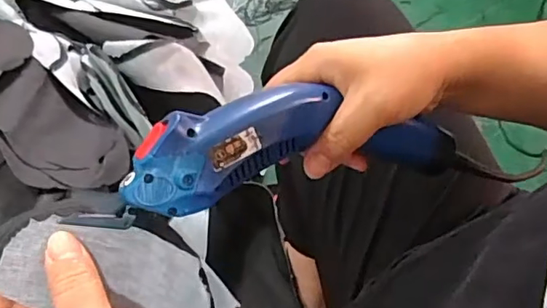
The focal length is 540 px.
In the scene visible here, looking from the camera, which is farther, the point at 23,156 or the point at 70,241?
the point at 23,156

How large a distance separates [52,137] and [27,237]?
1.482 ft

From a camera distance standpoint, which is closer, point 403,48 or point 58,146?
point 403,48

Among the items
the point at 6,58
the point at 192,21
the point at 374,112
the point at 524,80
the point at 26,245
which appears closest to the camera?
the point at 26,245

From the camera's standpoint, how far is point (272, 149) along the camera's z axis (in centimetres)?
29.9

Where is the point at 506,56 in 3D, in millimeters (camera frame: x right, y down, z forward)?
(145, -61, 334)

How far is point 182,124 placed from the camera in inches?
11.28

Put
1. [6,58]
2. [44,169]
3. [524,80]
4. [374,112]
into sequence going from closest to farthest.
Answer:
1. [374,112]
2. [524,80]
3. [44,169]
4. [6,58]

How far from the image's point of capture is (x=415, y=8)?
107.6cm

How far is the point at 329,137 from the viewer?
1.039ft

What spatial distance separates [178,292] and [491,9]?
0.973 m

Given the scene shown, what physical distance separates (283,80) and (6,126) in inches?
18.06

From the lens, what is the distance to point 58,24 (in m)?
0.830

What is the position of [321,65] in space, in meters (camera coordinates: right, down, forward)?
(0.029, -0.054, 0.327)

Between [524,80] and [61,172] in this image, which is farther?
[61,172]

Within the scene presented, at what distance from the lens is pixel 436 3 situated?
108.2 cm

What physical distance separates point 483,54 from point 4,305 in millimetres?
297

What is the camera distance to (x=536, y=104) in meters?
0.356

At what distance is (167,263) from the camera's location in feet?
1.032

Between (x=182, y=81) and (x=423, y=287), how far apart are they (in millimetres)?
552

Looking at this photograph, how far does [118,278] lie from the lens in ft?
0.945

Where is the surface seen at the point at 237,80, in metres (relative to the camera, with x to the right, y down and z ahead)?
(-0.064, -0.131, 0.954)

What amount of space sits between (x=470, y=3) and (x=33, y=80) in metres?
0.830
